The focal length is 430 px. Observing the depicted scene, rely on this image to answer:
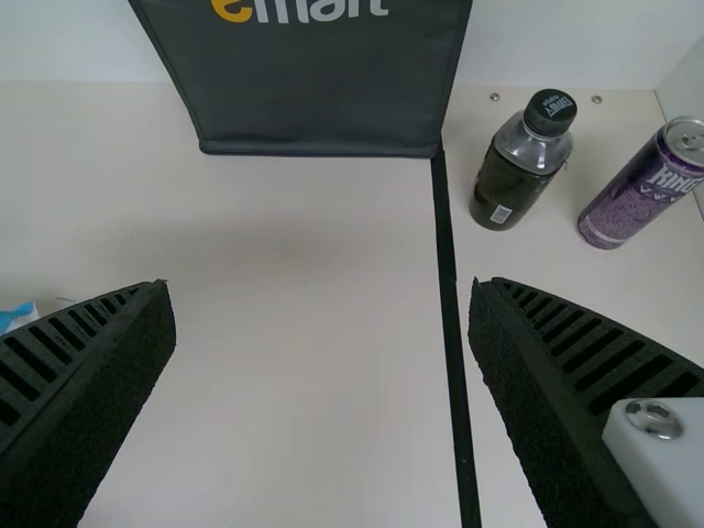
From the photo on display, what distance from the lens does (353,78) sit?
44.5cm

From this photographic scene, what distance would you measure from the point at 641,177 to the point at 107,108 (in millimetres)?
631

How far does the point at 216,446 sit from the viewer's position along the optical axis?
0.398 metres

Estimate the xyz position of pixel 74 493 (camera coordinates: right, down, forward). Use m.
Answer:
(-0.046, 0.038, 0.070)

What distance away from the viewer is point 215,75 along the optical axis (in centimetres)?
44.0

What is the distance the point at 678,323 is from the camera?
1.505 ft

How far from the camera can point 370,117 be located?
49.3cm

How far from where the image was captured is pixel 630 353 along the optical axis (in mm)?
79

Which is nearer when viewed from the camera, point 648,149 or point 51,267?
point 648,149

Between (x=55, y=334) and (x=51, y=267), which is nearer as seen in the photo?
(x=55, y=334)

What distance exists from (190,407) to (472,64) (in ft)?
1.761

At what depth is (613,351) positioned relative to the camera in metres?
0.079

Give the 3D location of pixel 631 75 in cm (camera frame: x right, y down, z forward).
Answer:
(38.2, -25.8, 58.5)

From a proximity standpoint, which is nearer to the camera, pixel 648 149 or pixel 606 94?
pixel 648 149

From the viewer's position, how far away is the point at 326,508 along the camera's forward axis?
37.8cm

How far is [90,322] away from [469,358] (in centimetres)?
39.7

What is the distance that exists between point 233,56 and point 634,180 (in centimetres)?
40.1

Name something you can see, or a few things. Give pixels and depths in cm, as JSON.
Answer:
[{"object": "dark bottle", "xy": [521, 165], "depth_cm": 39.4}, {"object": "purple can", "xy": [645, 186], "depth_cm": 39.4}]
